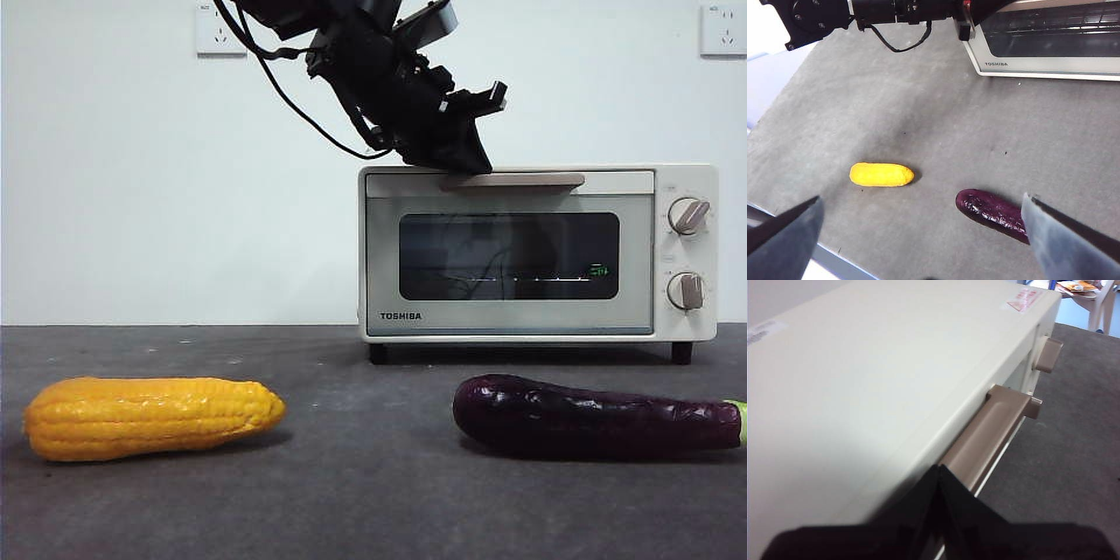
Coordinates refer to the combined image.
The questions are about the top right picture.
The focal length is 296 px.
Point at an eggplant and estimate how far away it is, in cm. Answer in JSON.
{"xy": [993, 214], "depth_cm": 39.7}
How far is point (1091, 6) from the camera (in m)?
0.350
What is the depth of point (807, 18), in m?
0.297
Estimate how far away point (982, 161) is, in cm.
48.3
